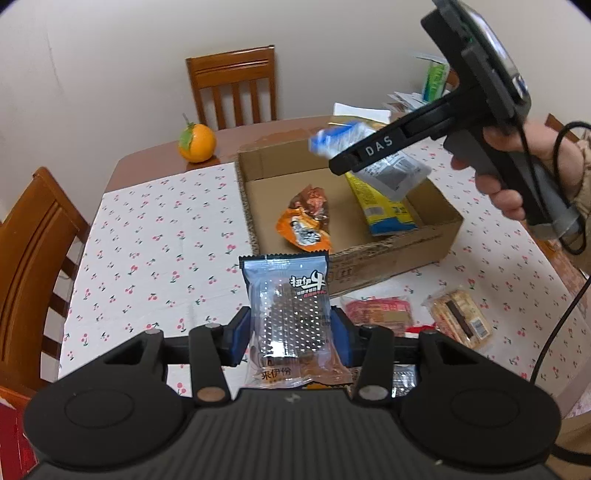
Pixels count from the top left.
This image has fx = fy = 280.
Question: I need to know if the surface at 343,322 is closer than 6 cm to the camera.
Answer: No

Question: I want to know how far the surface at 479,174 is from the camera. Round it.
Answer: 17 cm

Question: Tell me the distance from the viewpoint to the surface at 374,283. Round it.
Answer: 32 cm

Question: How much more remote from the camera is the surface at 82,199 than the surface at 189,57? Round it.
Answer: 32 cm

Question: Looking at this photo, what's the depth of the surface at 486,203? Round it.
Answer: 43 cm

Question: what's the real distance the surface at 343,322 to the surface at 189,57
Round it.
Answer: 126 cm

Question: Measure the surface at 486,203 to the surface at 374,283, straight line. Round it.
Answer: 32 cm

